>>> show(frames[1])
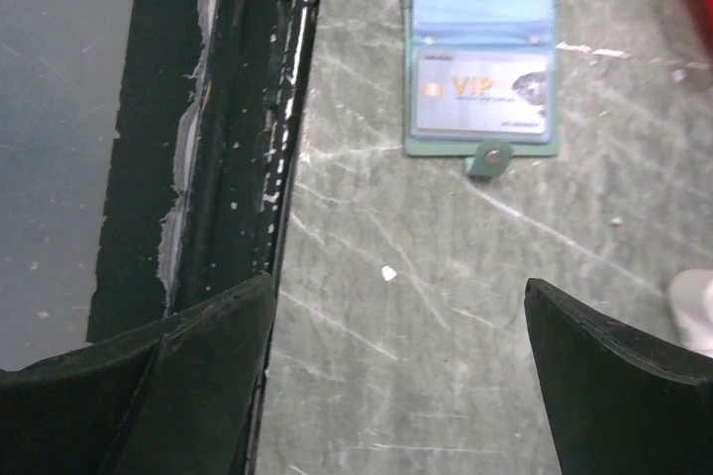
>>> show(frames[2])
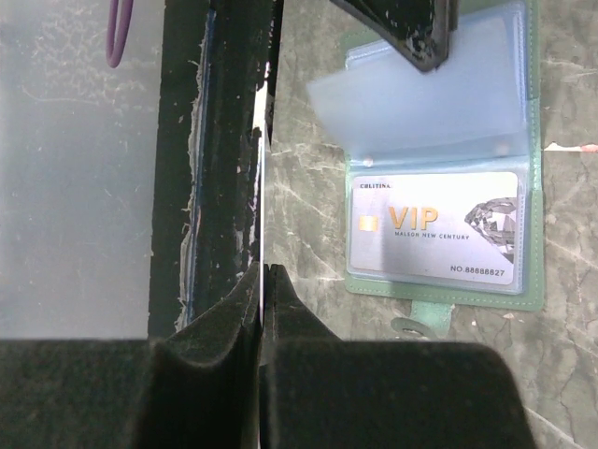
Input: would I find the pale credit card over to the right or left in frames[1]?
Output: right
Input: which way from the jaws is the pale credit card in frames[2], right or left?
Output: right
